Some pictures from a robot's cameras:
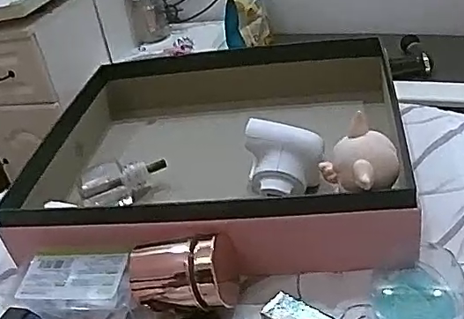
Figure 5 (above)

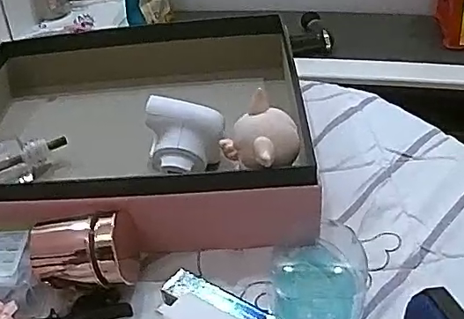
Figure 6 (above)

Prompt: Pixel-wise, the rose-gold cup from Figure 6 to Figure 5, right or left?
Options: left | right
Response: right

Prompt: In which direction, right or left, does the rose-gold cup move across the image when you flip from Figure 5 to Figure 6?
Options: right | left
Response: left

